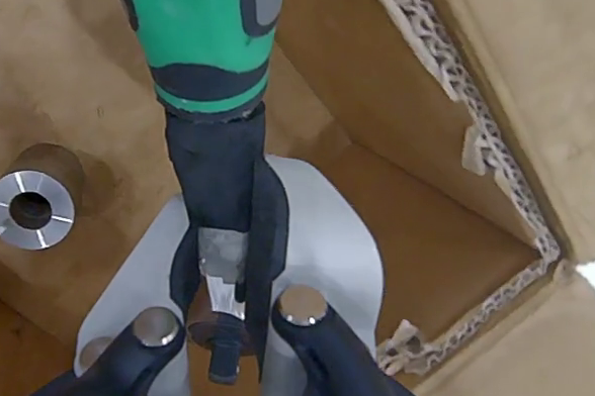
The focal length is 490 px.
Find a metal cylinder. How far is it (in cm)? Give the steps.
Pixel: (30, 205)
Edge pixels: (3, 240), (76, 157)
Size in pixels = √((76 − 3)² + (240 − 157)²) = 111 px
Actual size ≈ 5.5 cm
Depth = focal length × actual size ÷ size in pixels = 490 × 5.5 ÷ 111 = 24.3 cm
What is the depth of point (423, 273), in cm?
19.9
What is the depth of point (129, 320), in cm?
8.8
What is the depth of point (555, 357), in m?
0.167
